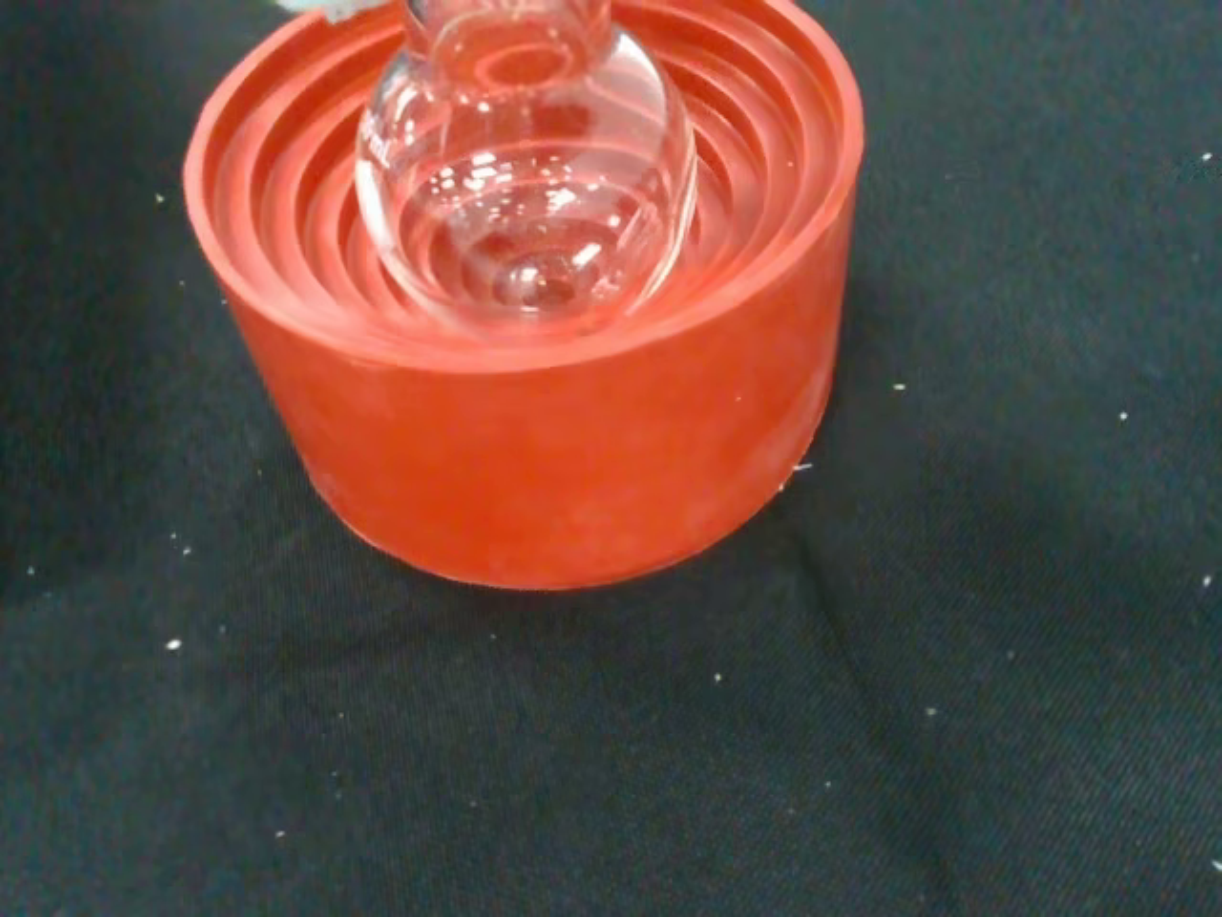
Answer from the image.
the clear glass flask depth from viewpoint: 15.5 centimeters
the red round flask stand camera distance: 15.1 centimeters
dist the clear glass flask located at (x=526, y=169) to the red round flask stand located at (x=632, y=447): 4.0 centimeters
